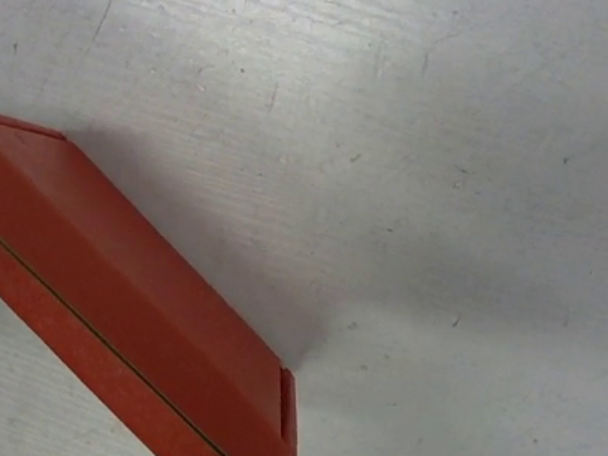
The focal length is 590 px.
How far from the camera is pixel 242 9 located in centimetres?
19.8

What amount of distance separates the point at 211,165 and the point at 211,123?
0.015 meters

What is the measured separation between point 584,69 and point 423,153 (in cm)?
5.7

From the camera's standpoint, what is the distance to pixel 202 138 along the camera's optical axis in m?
0.212

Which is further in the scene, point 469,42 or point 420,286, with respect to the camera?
point 420,286

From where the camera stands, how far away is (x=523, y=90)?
0.644ft

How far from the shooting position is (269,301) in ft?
0.744

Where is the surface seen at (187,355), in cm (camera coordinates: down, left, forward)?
(2.8, 2.6, 12.7)

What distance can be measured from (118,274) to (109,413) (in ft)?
0.456

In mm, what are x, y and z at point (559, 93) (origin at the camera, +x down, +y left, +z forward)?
(-44, -83, 195)

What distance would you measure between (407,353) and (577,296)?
6.4cm

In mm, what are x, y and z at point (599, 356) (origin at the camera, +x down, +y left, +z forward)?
(47, -108, 219)

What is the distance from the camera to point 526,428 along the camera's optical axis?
0.230m

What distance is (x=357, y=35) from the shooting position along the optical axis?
0.197 metres

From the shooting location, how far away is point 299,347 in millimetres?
231

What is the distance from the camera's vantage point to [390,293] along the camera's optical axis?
0.724 ft

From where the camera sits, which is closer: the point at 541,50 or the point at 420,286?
the point at 541,50

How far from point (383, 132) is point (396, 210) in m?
0.028

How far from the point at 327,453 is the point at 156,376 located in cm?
14.3

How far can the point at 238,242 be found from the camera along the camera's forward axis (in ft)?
0.727
